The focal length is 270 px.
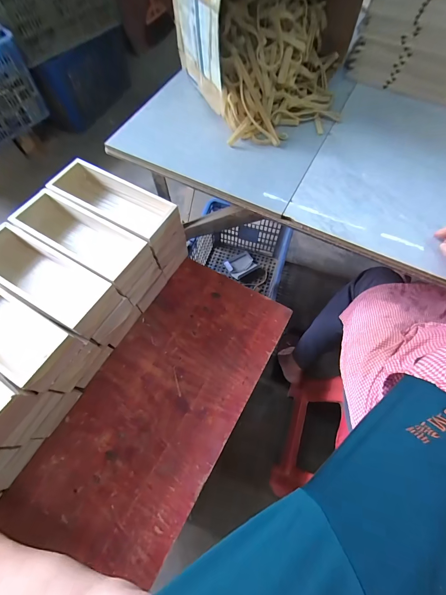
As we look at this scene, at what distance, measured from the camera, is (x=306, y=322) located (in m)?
1.07

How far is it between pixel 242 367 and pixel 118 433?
29.1 cm

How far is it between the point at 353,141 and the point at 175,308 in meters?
0.54

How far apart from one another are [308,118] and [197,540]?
1094mm

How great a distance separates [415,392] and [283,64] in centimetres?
62.9

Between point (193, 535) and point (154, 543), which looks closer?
point (154, 543)

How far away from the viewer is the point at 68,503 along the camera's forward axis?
1.606 ft

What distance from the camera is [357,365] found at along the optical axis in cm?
45.5

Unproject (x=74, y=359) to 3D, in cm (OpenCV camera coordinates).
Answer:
(-27.1, 11.4, 48.2)

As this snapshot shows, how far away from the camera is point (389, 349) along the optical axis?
432 mm

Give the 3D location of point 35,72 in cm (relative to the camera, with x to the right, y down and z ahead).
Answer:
(-88.6, -106.1, 129.2)

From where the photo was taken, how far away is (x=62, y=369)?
1.530 ft

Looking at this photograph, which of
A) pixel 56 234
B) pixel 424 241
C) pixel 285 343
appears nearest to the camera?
pixel 424 241

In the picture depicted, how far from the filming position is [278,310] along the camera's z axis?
2.173 ft

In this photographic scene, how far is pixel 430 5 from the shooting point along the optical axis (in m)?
0.52

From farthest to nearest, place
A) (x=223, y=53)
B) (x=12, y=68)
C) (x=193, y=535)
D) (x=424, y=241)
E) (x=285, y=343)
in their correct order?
(x=12, y=68) → (x=285, y=343) → (x=193, y=535) → (x=223, y=53) → (x=424, y=241)

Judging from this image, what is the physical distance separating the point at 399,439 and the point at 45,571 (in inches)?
12.24

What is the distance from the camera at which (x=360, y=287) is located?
2.180ft

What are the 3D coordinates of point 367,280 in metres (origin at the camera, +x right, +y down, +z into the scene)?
(0.357, -0.040, 0.660)

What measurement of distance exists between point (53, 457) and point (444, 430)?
2.119ft

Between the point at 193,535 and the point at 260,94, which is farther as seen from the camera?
the point at 193,535

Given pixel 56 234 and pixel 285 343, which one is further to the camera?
pixel 285 343

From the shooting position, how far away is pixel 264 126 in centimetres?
56.5
